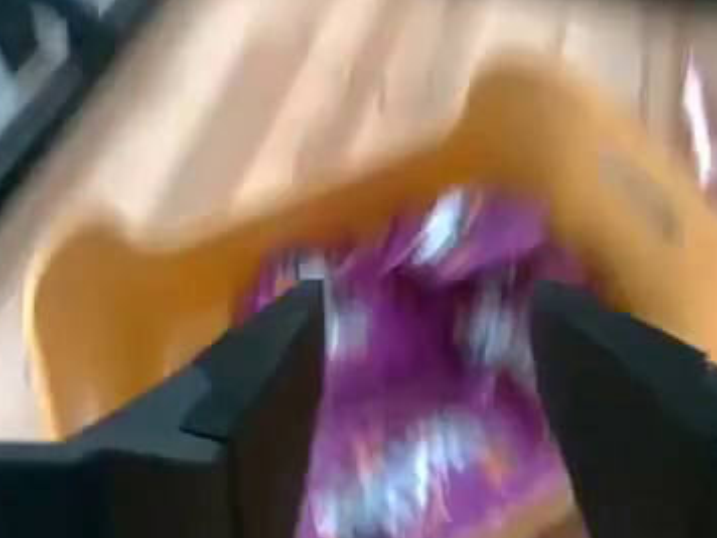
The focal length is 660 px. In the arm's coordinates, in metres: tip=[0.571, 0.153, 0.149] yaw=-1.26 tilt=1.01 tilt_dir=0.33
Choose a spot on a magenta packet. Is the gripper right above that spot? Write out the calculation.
Magenta packet: pixel (421, 393)
Where the gripper would land: (421, 517)
Gap right in the image ≈ 0.000 m
Gap up in the image ≈ 0.027 m
Image right, in the arm's axes = (cos(yaw), sin(yaw)) = (cos(-1.26), sin(-1.26)) = (0.306, -0.952)
Image up, in the arm's axes = (-sin(yaw), cos(yaw)) = (0.952, 0.306)
Move = gap right × image right + gap up × image up = 0.000 × (0.306, -0.952) + 0.027 × (0.952, 0.306) = (0.026, 0.008) m
Goal = tip + move = (0.571, 0.153) + (0.026, 0.008) = (0.597, 0.161) m
Length of the move = √(0.026² + 0.008²) = 0.027 m
Lined up (within 0.02 m)? 0.027 ≥ 0.02, so no
